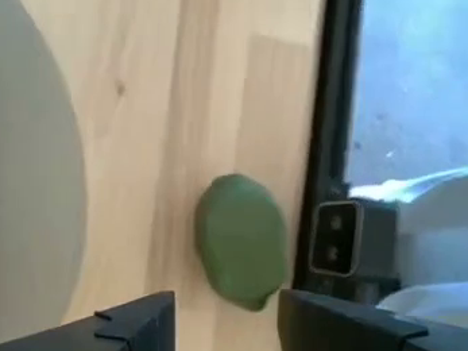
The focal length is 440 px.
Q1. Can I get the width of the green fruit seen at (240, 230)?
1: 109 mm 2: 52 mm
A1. 2

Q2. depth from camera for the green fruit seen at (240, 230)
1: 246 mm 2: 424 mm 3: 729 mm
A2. 1

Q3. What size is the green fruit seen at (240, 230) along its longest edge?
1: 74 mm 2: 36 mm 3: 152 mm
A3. 1

